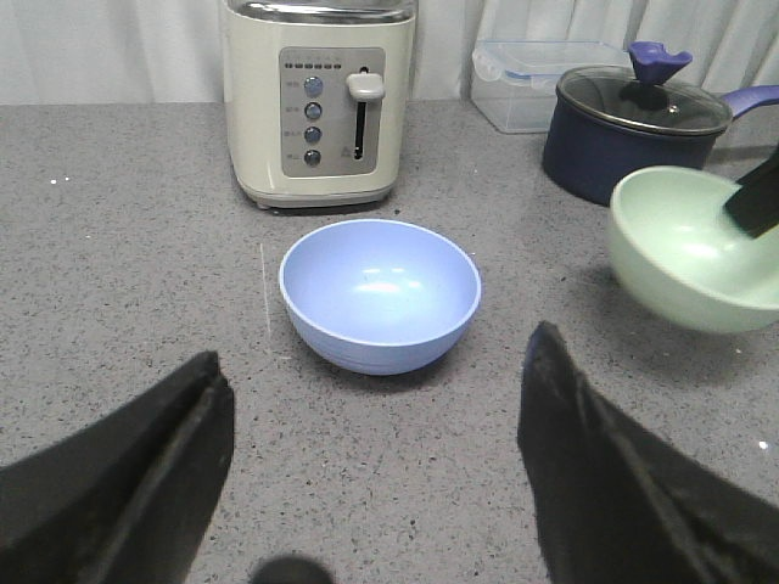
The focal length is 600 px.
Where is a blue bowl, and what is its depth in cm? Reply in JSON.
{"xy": [380, 292], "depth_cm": 45.4}
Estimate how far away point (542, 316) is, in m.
0.464
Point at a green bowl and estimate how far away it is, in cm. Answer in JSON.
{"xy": [679, 254], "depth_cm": 44.2}
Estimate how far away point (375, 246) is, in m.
0.456
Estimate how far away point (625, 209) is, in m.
0.428
